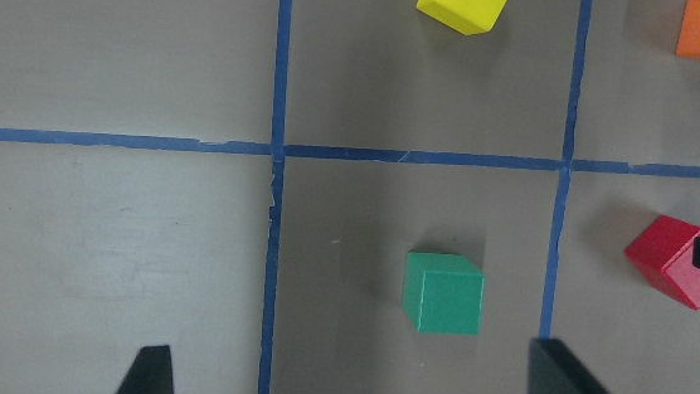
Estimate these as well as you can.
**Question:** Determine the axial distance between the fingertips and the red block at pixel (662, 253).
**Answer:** Looks like 302 mm.

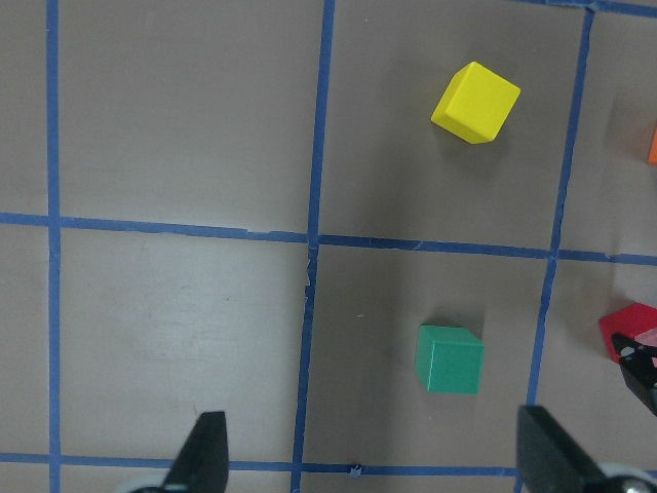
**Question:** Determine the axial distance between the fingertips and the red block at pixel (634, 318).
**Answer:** Looks like 302 mm.

